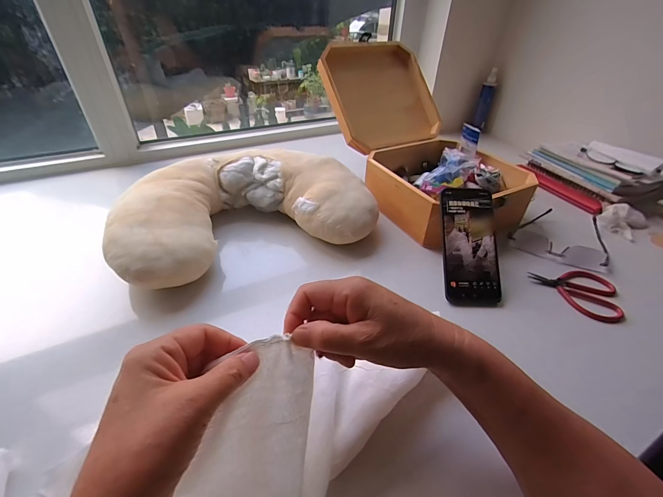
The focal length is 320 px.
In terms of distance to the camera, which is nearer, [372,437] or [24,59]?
[372,437]

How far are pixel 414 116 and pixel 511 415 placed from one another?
65.5 cm

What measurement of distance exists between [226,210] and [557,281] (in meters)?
0.56

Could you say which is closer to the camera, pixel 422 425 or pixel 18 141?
pixel 422 425

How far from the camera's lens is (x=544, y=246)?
516mm

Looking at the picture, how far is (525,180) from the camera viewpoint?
57.8 centimetres

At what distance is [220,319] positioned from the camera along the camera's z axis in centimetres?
61.4

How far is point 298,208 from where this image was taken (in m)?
0.52

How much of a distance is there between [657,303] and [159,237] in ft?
3.22

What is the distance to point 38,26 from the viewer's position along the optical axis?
59.4 centimetres

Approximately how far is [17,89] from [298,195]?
616mm

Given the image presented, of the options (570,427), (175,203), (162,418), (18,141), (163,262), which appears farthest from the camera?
(18,141)

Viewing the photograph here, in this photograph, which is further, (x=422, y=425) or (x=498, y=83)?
(x=498, y=83)

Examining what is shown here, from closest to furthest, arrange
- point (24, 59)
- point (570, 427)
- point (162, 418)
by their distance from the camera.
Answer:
point (162, 418)
point (570, 427)
point (24, 59)

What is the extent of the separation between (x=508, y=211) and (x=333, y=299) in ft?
1.57

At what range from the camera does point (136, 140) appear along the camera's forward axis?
0.75 m

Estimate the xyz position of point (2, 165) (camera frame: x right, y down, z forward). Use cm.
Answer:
(-70.2, -17.7, 67.4)

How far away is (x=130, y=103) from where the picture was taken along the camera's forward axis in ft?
3.52

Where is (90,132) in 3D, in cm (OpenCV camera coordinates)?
(-53.7, -25.9, 70.5)

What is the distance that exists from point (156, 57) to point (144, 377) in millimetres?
1479

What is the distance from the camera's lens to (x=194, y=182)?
51.4cm

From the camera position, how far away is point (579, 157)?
0.71 meters

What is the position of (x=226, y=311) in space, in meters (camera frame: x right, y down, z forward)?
(-0.206, 0.123, 0.617)
